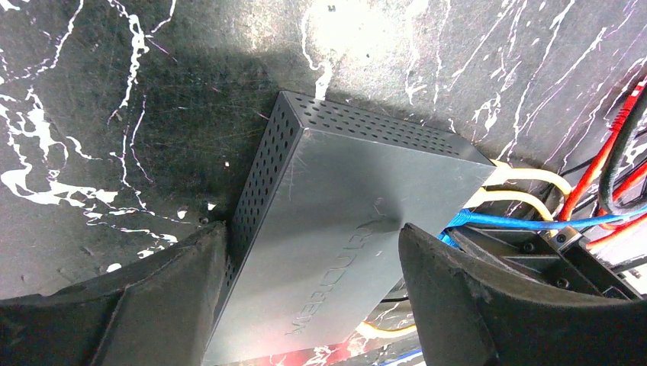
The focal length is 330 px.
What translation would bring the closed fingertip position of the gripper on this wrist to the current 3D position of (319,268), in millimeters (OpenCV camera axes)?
(3, 20, 2)

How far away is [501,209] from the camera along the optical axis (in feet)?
0.75

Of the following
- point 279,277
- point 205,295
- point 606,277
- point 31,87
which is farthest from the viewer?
point 606,277

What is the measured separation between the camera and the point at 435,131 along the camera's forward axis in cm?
14.8

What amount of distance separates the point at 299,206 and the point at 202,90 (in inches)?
1.98

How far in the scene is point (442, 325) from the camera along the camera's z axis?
3.78 inches

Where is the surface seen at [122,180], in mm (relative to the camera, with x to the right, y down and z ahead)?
(-69, -2, 116)

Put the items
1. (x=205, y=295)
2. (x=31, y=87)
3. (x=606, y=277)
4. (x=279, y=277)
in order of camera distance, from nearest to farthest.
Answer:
(x=31, y=87) < (x=205, y=295) < (x=279, y=277) < (x=606, y=277)

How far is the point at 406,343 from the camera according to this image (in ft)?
1.27

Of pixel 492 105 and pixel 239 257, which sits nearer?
pixel 239 257

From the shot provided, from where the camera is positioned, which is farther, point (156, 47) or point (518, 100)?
point (518, 100)

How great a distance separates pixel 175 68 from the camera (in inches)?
3.83

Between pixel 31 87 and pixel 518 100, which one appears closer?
pixel 31 87

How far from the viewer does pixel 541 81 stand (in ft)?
0.51

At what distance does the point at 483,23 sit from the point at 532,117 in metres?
0.07

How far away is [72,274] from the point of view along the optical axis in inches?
5.41

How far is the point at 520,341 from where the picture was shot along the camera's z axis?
0.06 metres

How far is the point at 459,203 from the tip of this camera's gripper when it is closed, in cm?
6.8

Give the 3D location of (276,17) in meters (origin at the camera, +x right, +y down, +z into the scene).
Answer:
(-0.012, -0.050, 0.097)

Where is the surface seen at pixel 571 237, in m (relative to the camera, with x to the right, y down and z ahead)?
(0.169, 0.034, 0.217)

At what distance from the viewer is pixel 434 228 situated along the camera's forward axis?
16.0 cm

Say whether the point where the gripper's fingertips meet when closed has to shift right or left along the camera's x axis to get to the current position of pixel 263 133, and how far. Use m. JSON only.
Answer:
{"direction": "left", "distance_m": 0.018}

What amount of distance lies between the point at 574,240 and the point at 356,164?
0.642 ft

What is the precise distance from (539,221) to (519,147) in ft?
0.31

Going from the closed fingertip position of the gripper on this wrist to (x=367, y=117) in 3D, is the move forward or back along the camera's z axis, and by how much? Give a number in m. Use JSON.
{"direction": "back", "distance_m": 0.023}

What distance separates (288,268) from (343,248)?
0.03m
